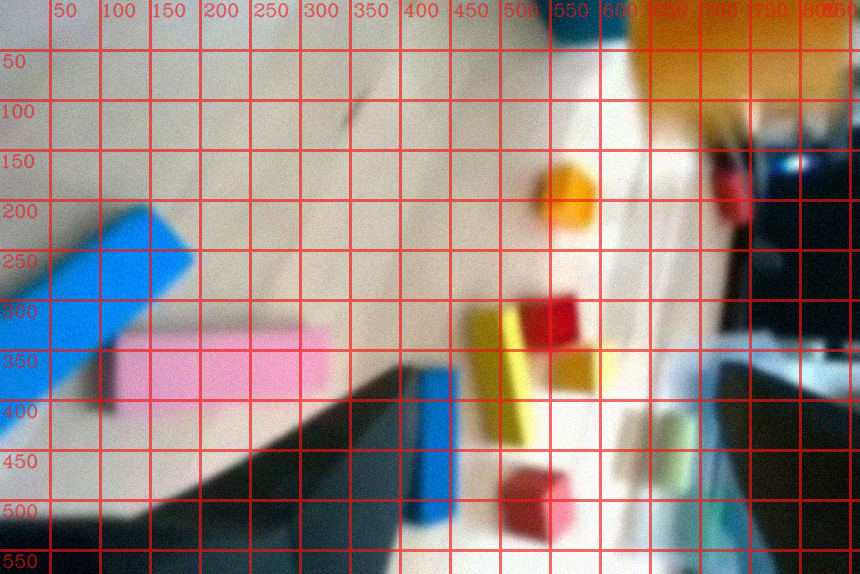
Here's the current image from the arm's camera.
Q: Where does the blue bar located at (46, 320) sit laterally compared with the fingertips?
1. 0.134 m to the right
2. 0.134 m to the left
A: 2.
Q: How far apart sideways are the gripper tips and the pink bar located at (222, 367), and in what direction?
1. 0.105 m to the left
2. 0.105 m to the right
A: 1.
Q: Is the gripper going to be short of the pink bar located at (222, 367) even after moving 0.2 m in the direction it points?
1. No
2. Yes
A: 1.
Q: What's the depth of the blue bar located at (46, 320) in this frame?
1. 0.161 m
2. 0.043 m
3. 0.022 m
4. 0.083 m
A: 1.
